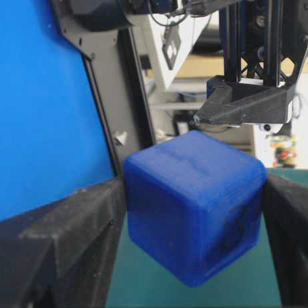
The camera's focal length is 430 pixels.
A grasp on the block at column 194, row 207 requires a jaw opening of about 54 millimetres.
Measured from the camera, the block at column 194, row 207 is 130 millimetres away.
